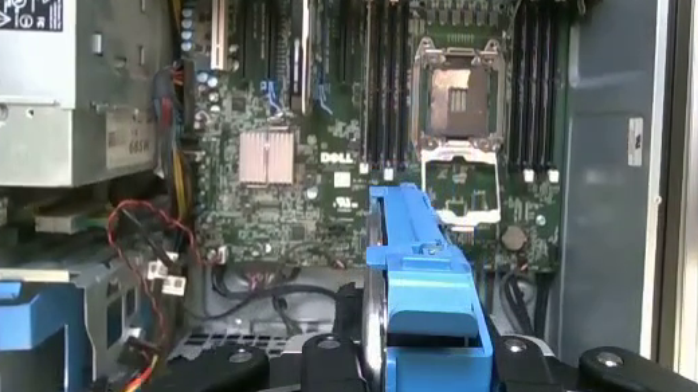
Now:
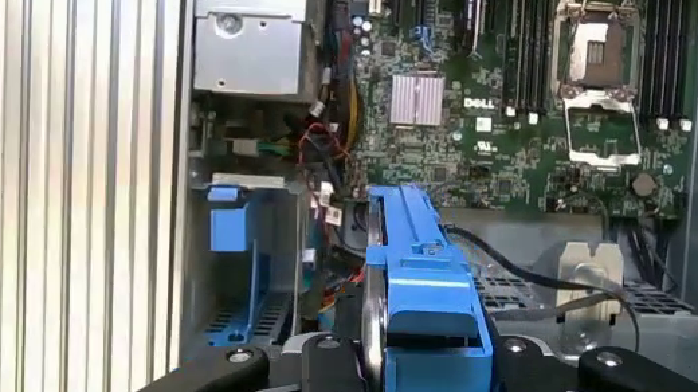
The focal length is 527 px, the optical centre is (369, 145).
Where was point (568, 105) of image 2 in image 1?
[426, 158]
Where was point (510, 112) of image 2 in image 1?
[363, 168]
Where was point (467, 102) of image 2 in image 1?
[324, 157]
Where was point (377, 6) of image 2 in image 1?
[220, 61]
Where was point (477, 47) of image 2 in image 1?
[327, 100]
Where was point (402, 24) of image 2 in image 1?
[251, 78]
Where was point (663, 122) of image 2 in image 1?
[529, 174]
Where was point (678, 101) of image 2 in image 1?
[548, 149]
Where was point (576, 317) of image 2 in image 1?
out of view
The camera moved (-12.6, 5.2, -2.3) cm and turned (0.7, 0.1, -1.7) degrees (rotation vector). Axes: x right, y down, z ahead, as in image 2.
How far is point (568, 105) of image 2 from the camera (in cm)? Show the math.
In image 1: (426, 158)
Lens distortion: small
Without the rotation = (426, 158) rotated by (-0.7, -0.1, 1.7) degrees = (425, 166)
Parallax in x = 425 − 568 = -143 px
Pixels from centre = 425 − 369 = 56 px
Depth = (focal length × move right − pixels from centre × move ahead) / parallax = (527 × (-12.6) − 56 × (-2.3)) / (-143) = (-6640.2 − (-128.8)) / (-143) = -6511.4 / (-143) = 45.5 cm
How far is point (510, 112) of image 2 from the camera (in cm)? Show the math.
In image 1: (363, 168)
Lens distortion: small
Without the rotation = (363, 168) rotated by (-0.7, -0.1, 1.7) degrees = (361, 174)
Parallax in x = 361 − 510 = -149 px
Pixels from centre = 361 − 369 = -8 px
Depth = (focal length × move right − pixels from centre × move ahead) / parallax = (527 × (-12.6) − (-8) × (-2.3)) / (-149) = (-6640.2 − 18.4) / (-149) = -6658.6 / (-149) = 44.7 cm
